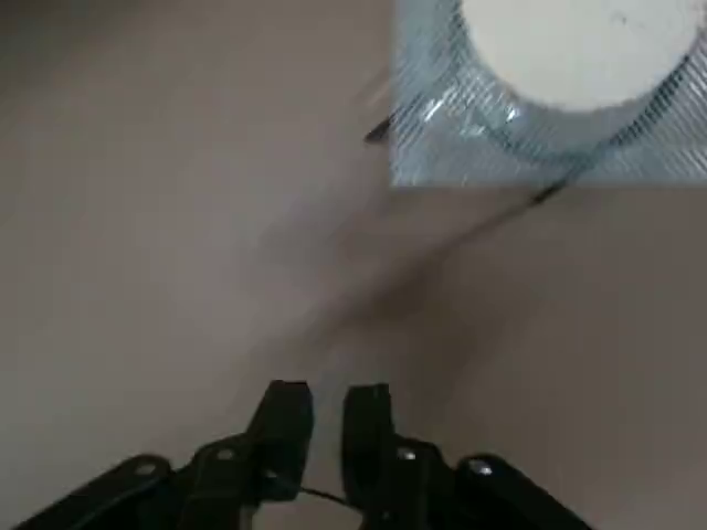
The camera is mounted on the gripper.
[request] I want the depth gap: how far behind the tripod located at 574,67 is the spot at 510,279? I need it in cm.
[reply] About 14.2 cm
[request] From where this photo was taken, how far away is the spot at 642,179? I need it in cm.
[reply] About 14.9 cm
[request] what is distance of the spot at 138,71 to the camera
I need it in cm.
[reply] About 26.5 cm
[request] What is the depth value of the spot at 629,189? I need it in cm.
[reply] About 27.3 cm
